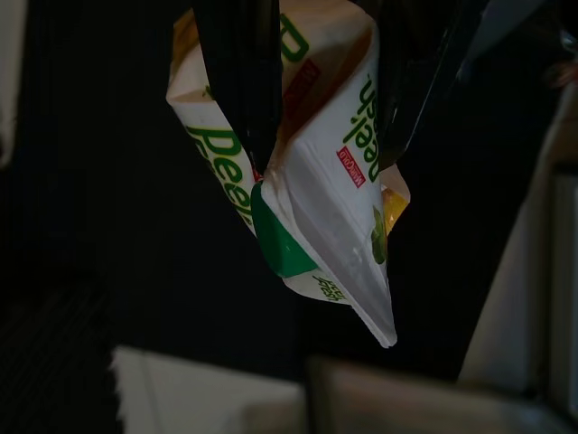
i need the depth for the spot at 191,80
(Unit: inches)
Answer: That's 3.8 in.
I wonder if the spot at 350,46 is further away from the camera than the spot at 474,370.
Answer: no
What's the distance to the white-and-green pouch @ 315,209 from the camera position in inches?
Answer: The white-and-green pouch @ 315,209 sits about 3.2 in away.
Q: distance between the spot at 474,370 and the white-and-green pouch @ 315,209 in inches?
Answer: About 34.0 in apart.
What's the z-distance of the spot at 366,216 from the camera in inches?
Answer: The camera is 3.4 in from the spot at 366,216.
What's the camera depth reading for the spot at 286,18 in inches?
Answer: Close to 3.3 in.
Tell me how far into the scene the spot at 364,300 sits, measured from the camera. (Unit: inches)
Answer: About 3.6 in from the camera.
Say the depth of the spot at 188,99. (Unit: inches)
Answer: Approximately 3.9 in.
